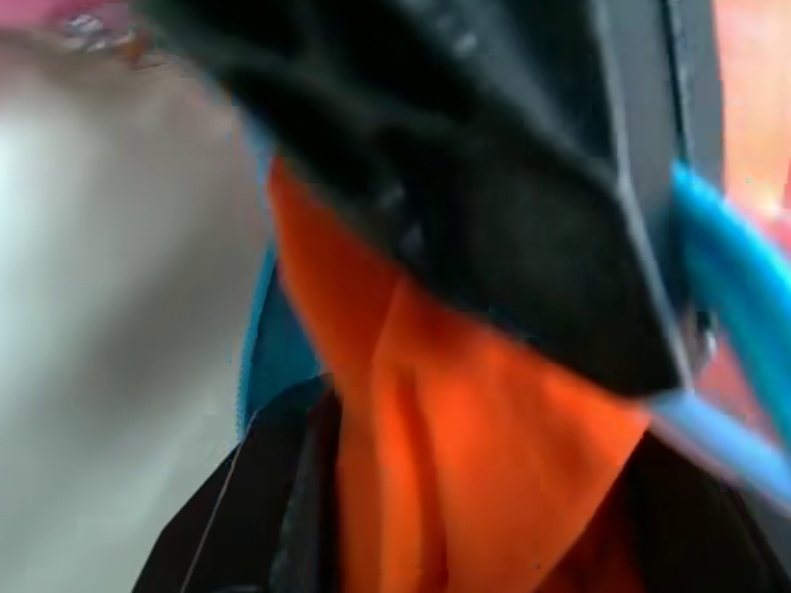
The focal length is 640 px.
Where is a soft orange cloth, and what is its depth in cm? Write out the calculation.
Location: (470, 500)
Opposite edges: (339, 452), (645, 427)
Size in the image = √((645 − 339)² + (452 − 427)²) = 307 px
Real size ≈ 3.4 cm
Distance from the camera = focal length × real size ÷ size in the image = 640 × 3.4 ÷ 307 = 7.1 cm
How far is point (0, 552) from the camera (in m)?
0.096
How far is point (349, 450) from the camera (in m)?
0.073
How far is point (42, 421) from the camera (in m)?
0.106
